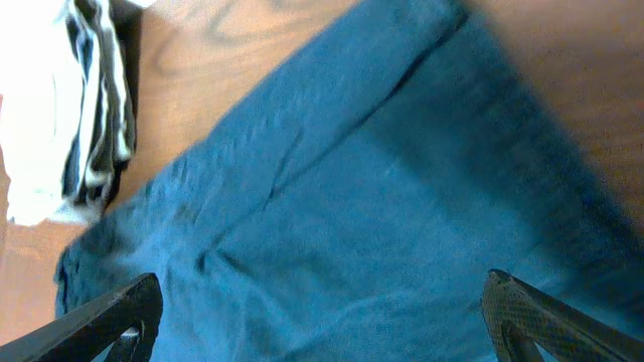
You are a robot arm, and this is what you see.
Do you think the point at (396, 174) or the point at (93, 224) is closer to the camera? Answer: point at (396, 174)
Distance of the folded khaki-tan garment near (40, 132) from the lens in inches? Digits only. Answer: 18.8
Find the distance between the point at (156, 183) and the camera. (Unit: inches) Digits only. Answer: 13.6
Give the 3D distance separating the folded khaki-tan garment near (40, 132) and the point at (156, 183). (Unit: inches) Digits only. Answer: 11.1
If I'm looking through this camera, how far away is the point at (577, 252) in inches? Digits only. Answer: 5.3
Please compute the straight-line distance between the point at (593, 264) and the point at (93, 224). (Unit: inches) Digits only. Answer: 19.6
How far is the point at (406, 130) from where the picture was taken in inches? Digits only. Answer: 7.4
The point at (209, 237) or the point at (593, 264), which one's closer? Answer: point at (593, 264)
